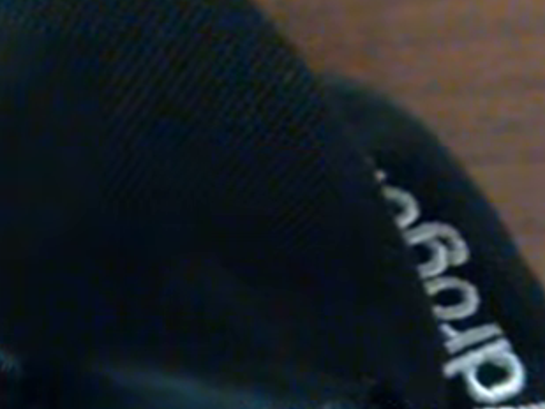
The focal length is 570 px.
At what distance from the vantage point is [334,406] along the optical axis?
92mm

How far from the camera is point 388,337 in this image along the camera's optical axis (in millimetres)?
87

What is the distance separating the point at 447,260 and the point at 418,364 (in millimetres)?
16

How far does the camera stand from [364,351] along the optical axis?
88 mm

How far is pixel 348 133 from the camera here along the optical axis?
82mm

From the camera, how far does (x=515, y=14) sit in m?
0.09

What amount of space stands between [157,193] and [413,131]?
0.124 feet

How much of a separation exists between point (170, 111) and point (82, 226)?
0.071ft

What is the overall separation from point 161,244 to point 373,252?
3.1 centimetres

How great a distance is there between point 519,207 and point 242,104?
0.05 m

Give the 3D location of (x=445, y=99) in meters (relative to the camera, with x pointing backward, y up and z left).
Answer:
(-0.088, 0.015, -0.025)

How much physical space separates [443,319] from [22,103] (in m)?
0.07

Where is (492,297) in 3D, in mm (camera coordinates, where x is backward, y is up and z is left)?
(-88, -14, -32)

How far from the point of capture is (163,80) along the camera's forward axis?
0.250 feet

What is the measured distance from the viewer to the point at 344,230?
0.273ft

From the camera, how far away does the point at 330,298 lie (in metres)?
0.09

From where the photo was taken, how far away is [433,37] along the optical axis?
86 mm

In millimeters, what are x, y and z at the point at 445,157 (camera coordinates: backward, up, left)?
(-87, 7, -25)
